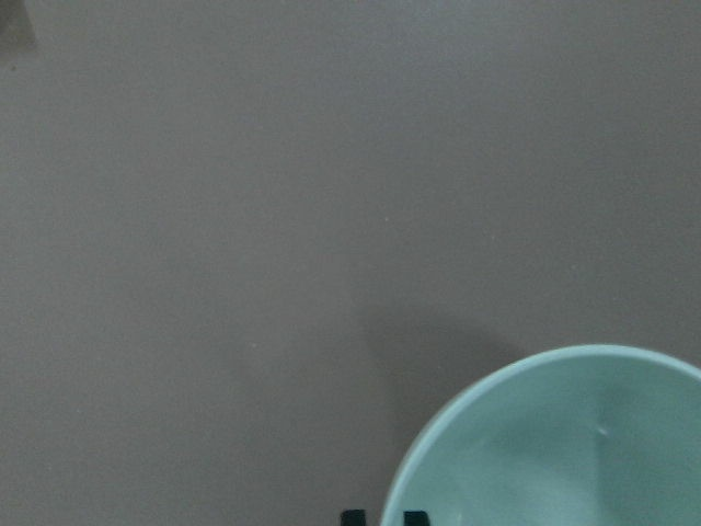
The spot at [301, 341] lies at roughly 19.6 cm from the camera.
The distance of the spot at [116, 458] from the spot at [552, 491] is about 16.3 cm.
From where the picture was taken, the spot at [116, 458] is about 18.5 cm away.
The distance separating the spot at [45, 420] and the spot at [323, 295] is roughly 11.1 cm.
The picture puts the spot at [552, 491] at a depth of 19.5 cm.
